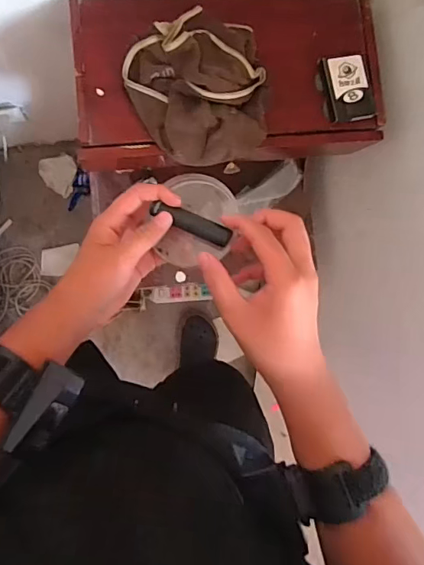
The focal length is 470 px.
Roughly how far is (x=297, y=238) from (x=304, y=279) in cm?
3.8

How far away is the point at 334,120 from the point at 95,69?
327mm

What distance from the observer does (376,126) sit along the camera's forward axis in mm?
649

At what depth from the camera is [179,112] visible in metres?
0.568

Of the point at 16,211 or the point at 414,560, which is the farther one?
the point at 16,211

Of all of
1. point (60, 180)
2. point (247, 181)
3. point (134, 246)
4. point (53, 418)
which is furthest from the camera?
point (60, 180)

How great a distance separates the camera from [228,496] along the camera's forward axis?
1.342ft

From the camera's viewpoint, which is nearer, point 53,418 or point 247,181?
point 53,418

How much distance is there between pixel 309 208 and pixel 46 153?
2.343ft

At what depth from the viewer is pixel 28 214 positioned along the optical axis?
1234 millimetres

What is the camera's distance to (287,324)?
37.6 centimetres

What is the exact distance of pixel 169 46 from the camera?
55.3 cm

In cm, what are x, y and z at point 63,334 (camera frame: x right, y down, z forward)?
(-12.7, 4.3, 40.1)

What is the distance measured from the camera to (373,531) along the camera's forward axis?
0.376 m

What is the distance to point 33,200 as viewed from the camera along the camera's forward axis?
4.034ft

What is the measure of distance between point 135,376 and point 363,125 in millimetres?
883

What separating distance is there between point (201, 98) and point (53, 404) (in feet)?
1.292

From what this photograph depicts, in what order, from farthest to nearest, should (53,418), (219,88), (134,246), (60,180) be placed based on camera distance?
1. (60,180)
2. (219,88)
3. (134,246)
4. (53,418)

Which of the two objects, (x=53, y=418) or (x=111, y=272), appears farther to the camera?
(x=111, y=272)

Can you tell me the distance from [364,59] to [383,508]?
544 millimetres

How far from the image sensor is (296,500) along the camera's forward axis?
15.13 inches

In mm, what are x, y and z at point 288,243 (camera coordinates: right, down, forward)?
(63, -34, 398)

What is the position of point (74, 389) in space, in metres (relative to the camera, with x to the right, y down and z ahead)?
(-0.105, 0.079, 0.365)
